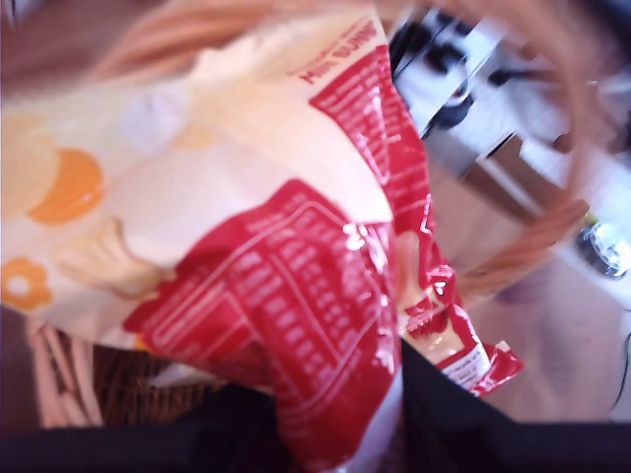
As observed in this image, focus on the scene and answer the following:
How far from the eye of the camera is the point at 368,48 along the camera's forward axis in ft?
0.344

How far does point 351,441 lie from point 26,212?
0.075 metres

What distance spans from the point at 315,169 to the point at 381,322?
3.4 centimetres

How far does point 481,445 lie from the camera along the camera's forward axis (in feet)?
0.197

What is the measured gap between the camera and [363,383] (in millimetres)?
87

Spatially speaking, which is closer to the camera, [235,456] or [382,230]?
[235,456]

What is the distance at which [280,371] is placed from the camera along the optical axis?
0.277 ft

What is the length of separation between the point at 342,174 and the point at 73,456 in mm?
67

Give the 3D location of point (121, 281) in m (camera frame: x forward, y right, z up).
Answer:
(0.080, -0.036, -0.007)

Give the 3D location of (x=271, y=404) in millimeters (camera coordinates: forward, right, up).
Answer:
(90, -10, -33)

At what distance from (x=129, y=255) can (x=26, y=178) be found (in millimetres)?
28

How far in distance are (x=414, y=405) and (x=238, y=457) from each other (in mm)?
35

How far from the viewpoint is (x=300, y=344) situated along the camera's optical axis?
0.084 m

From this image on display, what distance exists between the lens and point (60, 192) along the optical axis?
8.7 cm

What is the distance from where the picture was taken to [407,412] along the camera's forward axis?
92 mm

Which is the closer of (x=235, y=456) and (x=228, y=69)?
(x=235, y=456)

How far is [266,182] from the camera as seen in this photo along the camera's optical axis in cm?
8.8

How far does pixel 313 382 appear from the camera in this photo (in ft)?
0.277

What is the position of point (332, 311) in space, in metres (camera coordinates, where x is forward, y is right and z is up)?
(0.086, 0.002, -0.014)
